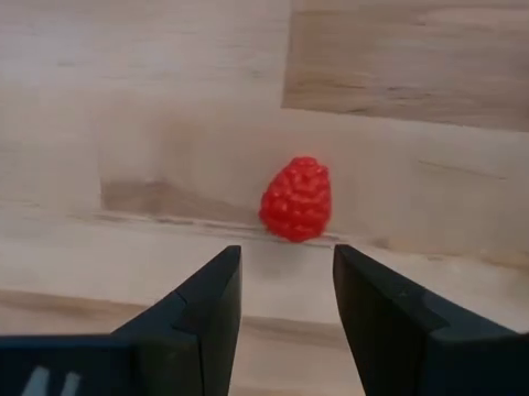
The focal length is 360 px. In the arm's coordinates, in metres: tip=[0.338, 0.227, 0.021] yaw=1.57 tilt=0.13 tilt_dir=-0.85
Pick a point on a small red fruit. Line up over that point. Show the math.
Small red fruit: pixel (297, 201)
Where the gripper would land: (292, 242)
Offset right in the image: about 0.001 m
Offset up in the image: about 0.015 m
Image right, in the arm's axes = (cos(yaw), sin(yaw)) = (cos(1.57), sin(1.57)) = (0.001, 1.000)
Image up, in the arm's axes = (-sin(yaw), cos(yaw)) = (-1.000, 0.001)
Move = offset right * image right + offset up * image up = 0.001 * (0.001, 1.000) + 0.015 * (-1.000, 0.001) = (-0.015, 0.001) m
Target = tip + move = (0.338, 0.227) + (-0.015, 0.001) = (0.323, 0.228) m
Length of the move = sqrt((-0.015)^2 + 0.001^2) = 0.015 m
Lined up before the move (within 0.02 m)? 0.015 < 0.02, so yes
